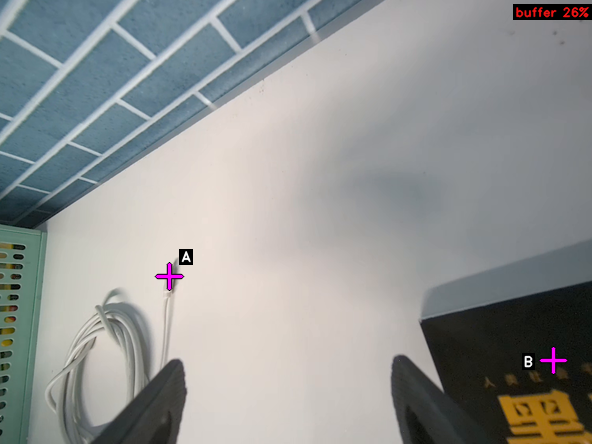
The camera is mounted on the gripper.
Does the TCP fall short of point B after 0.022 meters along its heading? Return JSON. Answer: {"value": false}
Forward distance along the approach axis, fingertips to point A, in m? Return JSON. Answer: {"value_m": 0.125}
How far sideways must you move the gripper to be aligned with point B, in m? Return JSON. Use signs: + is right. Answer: {"right_m": 0.111}
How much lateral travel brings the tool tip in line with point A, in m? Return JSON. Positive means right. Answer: {"right_m": -0.099}
